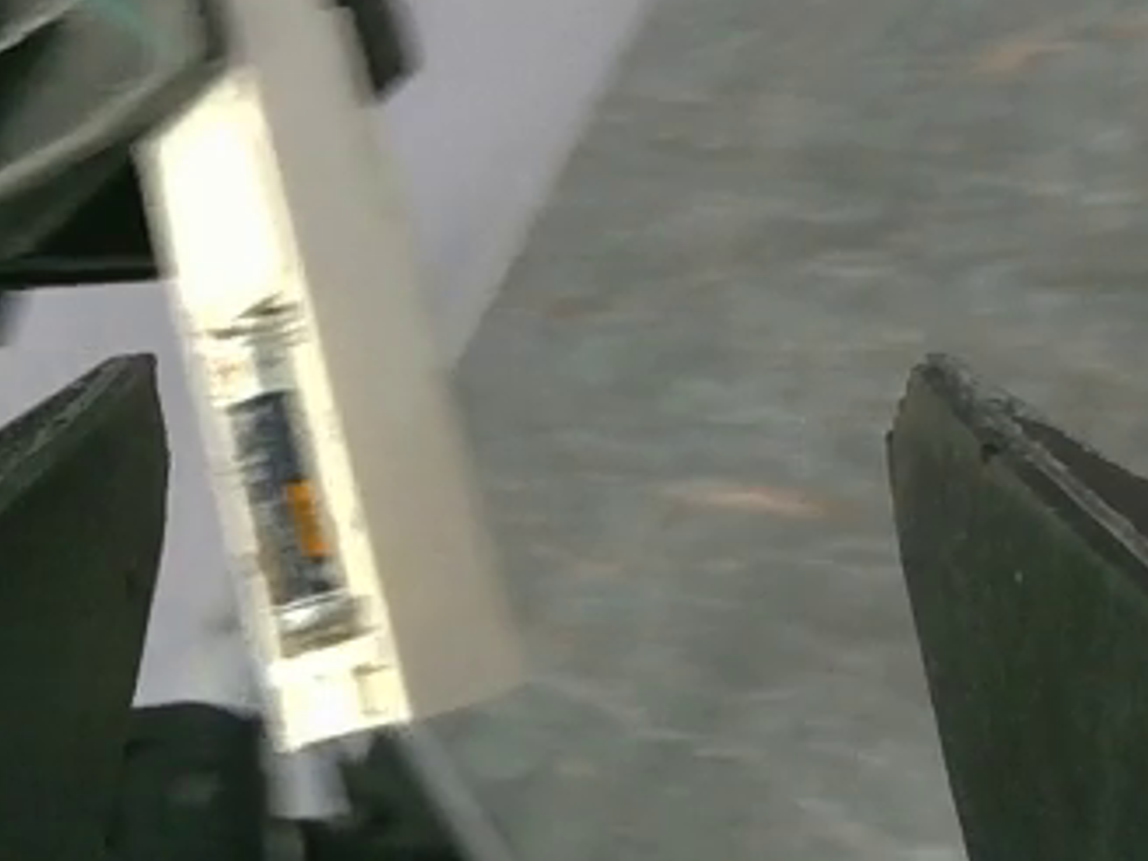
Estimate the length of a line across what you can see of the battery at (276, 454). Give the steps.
Physical span ~ 4.4 cm
Edges: (247, 316), (316, 642)
Apparent span = sqrt((316 - 247)**2 + (642 - 316)**2) = 333 px
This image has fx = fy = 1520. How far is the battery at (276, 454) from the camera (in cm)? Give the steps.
Depth = focal length * physical span / apparent span = 1520 * 4.4 / 333 = 20.1 cm
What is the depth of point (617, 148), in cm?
70.9
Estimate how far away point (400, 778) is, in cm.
59.4
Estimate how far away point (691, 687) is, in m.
0.504
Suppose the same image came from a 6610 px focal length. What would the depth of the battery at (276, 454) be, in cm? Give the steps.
Depth = focal length * physical span / apparent span = 6610 * 4.4 / 333 = 87.3 cm
